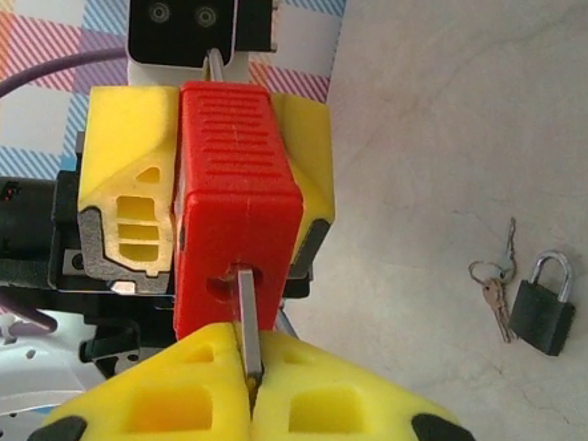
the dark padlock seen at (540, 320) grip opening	2.9 centimetres
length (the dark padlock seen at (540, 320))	5.1 centimetres
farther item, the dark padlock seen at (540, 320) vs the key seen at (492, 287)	the key
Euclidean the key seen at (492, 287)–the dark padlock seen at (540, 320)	5.1 centimetres
